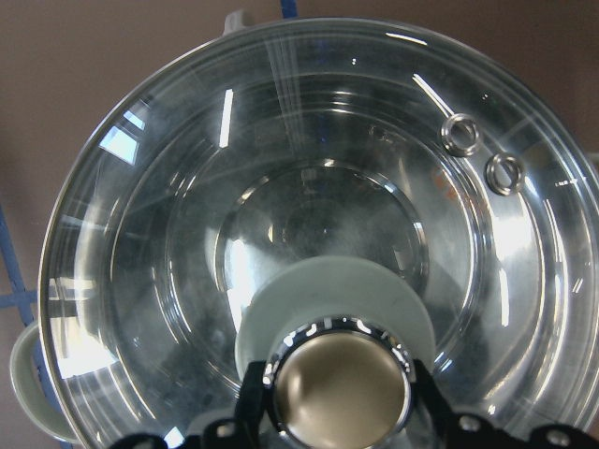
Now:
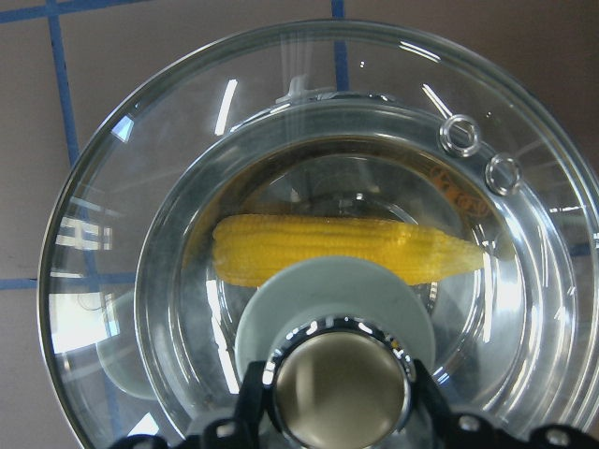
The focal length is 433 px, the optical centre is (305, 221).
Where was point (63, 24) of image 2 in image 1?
out of view
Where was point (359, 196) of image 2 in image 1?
[329, 160]
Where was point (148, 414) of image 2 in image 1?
out of view
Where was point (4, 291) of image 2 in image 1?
out of view
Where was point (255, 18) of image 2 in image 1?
out of view
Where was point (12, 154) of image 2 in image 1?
out of view
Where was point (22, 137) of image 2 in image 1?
out of view
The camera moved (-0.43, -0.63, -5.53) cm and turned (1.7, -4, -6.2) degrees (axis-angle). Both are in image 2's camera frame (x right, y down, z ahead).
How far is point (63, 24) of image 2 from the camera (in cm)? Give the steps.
Same point in image 1: out of view, so can't triangulate
Depth by eye: about 36.8 cm
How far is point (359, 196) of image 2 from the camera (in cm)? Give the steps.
Same point in image 1: (329, 160)
Lens distortion: small
With the camera's turn undone = (329, 160) rotated by (-1.7, 4, 6.2) degrees = (365, 177)
Shift in y = 177 - 196 = -19 px
Pixels from centre = 177 - 221 = -44 px
Depth = (focal length * move down - pixels from centre * move ahead) / shift = (433 * (-0.63) - (-44) * (-5.53)) / (-19) = (-272.79 - 243.32) / (-19) = -516.11 / (-19) = 27.2 cm
